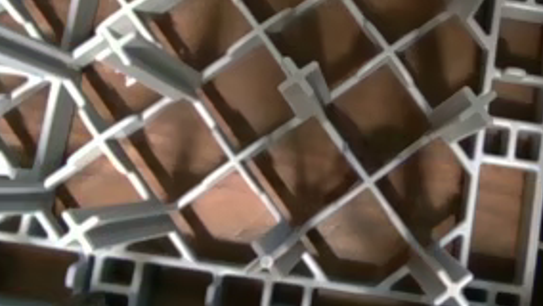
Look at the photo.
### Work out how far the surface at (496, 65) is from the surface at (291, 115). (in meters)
Roughly 0.091 m in a straight line.

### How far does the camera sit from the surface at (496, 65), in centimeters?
25.6 cm, roughly.

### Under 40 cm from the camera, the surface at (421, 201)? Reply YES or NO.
YES

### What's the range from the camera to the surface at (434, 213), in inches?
Its depth is about 10.2 in.

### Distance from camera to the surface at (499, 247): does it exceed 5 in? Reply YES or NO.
YES

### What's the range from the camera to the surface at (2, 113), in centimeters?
Maybe 27.8 cm.

